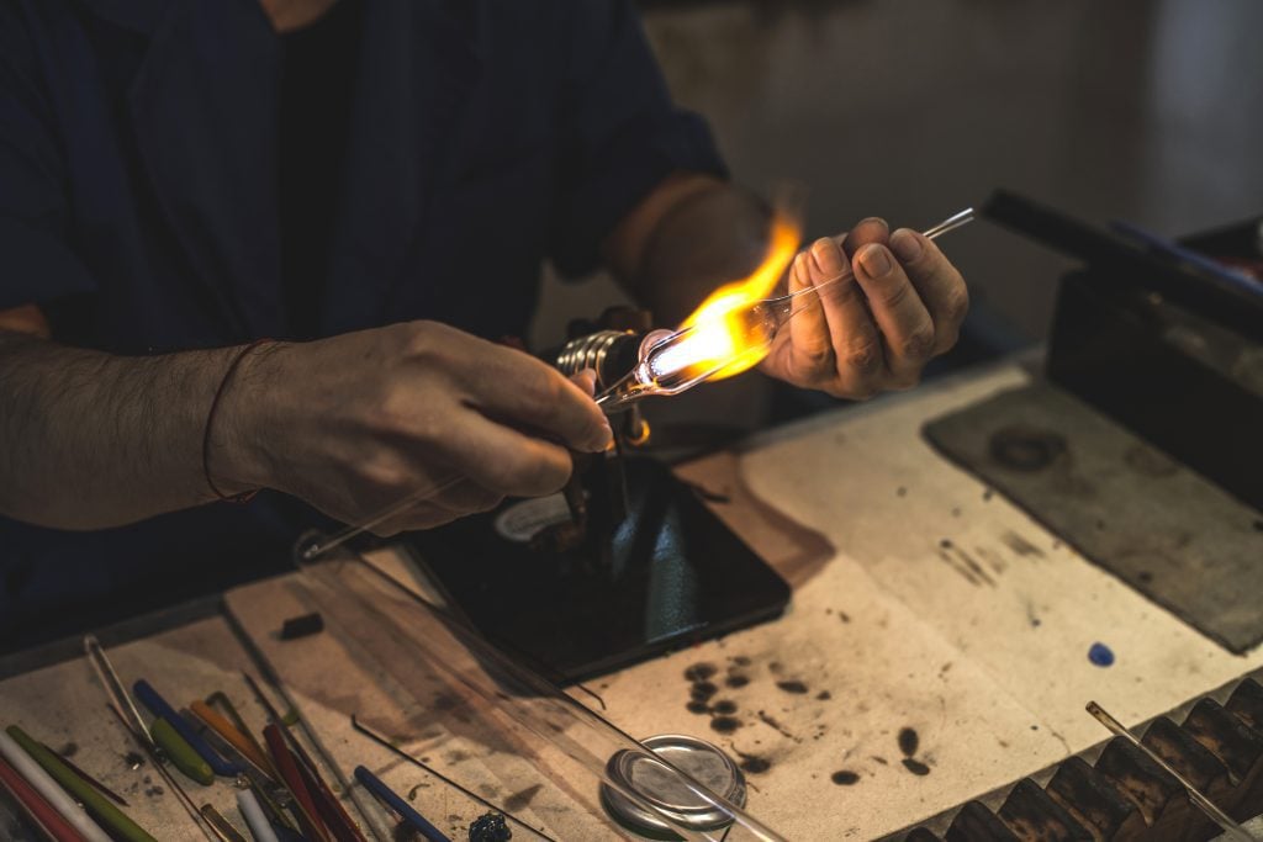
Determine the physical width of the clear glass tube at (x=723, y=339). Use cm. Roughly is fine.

approximately 2 centimetres

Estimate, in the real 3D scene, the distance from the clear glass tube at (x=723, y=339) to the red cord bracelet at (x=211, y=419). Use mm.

approximately 221 millimetres

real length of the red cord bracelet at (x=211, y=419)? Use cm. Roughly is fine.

approximately 6 centimetres

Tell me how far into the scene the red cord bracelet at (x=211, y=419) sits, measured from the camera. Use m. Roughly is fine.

approximately 0.79 metres

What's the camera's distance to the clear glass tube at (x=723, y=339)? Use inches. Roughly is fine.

approximately 33 inches

